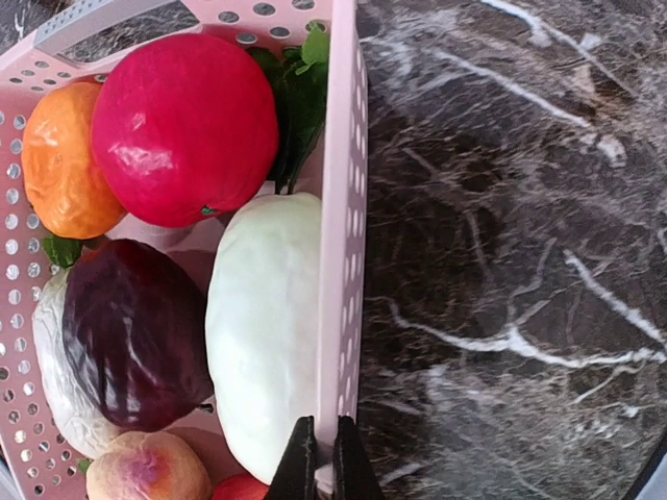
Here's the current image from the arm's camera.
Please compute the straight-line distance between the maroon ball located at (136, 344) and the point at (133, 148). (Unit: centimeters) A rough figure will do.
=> ~7 centimeters
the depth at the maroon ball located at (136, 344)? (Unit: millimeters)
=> ~116 millimeters
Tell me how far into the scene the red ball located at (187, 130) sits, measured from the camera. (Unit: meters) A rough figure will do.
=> ~0.10 meters
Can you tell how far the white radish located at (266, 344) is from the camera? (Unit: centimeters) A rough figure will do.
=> ~10 centimeters
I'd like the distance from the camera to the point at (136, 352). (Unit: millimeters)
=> ~115 millimeters
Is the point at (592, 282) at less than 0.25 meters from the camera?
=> yep
